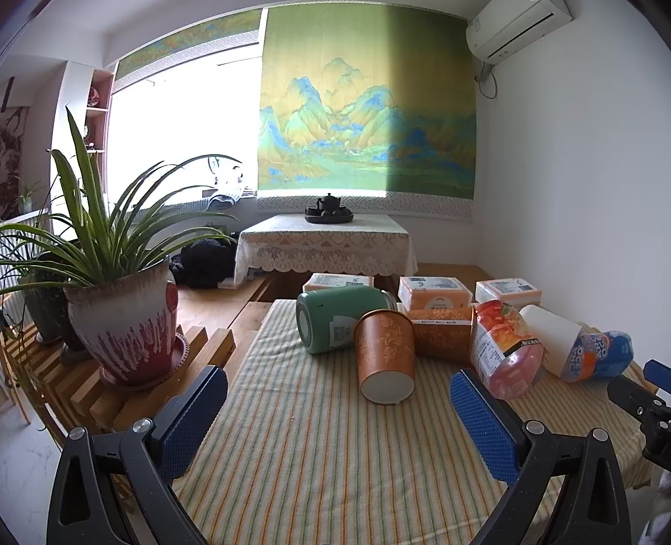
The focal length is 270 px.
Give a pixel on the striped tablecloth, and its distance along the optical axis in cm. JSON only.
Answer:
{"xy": [316, 449], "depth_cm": 19.9}

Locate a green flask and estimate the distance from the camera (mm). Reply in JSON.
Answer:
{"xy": [333, 318], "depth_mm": 311}

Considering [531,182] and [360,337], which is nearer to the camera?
[360,337]

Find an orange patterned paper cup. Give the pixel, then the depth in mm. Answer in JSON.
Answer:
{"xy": [384, 355], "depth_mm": 248}

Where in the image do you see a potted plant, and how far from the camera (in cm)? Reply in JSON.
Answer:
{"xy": [126, 321], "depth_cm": 22.4}

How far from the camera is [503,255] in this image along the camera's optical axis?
1.478 m

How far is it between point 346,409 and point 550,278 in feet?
4.253

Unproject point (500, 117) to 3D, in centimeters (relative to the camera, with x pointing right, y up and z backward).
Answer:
(107.7, 104.1, -133.2)

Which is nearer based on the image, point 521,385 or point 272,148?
point 521,385

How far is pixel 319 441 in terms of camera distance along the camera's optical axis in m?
0.208

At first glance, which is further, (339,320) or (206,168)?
(206,168)

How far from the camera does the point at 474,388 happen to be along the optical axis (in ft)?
0.285

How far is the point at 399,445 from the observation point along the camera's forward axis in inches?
7.91

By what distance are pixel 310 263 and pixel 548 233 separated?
3.840 ft

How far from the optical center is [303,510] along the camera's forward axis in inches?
5.50

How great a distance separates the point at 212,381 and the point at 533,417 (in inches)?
12.16

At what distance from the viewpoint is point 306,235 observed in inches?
43.85

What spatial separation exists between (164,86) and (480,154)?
272.3cm

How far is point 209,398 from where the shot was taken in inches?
3.47

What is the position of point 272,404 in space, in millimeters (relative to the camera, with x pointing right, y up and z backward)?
(-65, -134, -249)

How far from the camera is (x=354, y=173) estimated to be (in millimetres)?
1693

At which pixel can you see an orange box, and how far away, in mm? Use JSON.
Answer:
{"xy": [443, 333], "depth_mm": 299}
